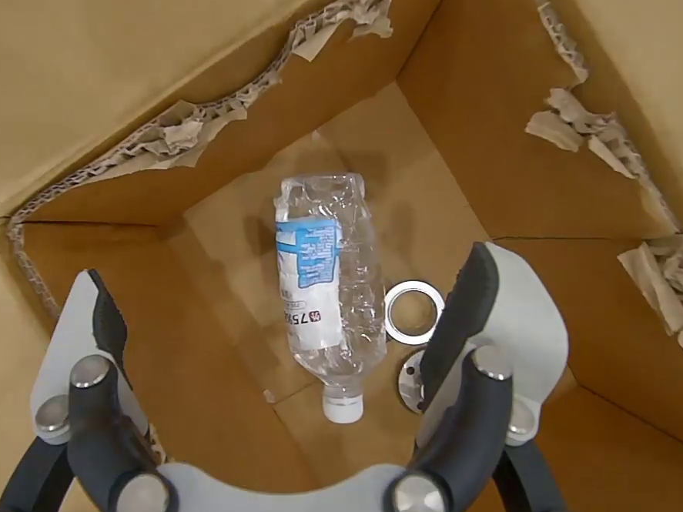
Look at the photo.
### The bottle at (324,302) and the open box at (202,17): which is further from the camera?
The bottle

